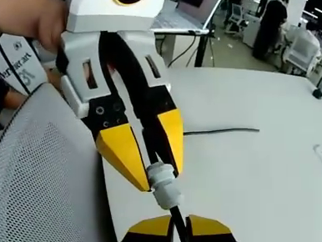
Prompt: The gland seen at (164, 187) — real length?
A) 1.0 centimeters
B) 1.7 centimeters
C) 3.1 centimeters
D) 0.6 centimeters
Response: C

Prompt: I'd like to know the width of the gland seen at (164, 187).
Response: 1.7 centimeters

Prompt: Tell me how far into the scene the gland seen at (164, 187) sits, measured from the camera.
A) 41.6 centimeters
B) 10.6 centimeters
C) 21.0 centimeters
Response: B

